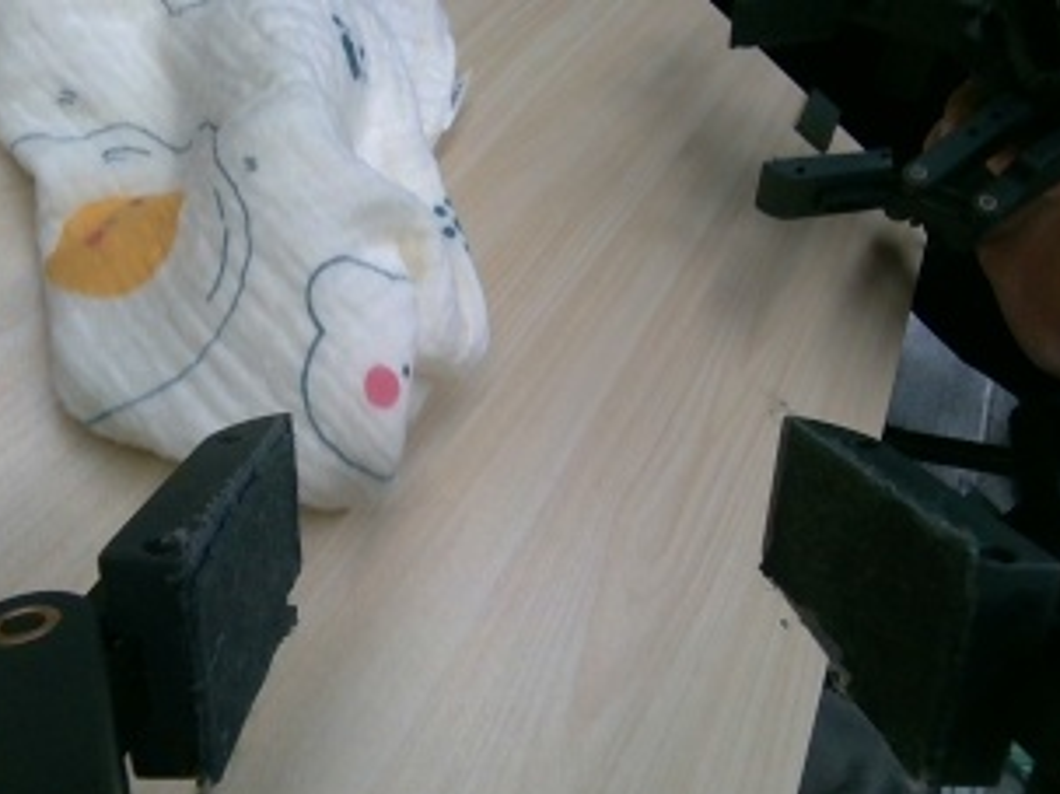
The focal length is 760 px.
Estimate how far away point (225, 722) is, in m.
0.076
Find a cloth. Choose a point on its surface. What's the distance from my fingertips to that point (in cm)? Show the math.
Where the fingertips would meet: at (533, 470), depth: about 11.4 cm
Cloth: at (218, 127), depth: about 16.3 cm
Ahead = object depth - fingertip depth = 16.3 - 11.4 = 4.9 cm
Right of the fingertips: about -6.4 cm
Down from the fingertips: about -7.1 cm
Total distance = sqrt(ahead^2 + right^2 + down^2) = sqrt(4.9^2 + (-6.4)^2 + (-7.1)^2) = 10.7 cm
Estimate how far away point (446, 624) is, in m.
0.185
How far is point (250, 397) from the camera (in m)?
0.154
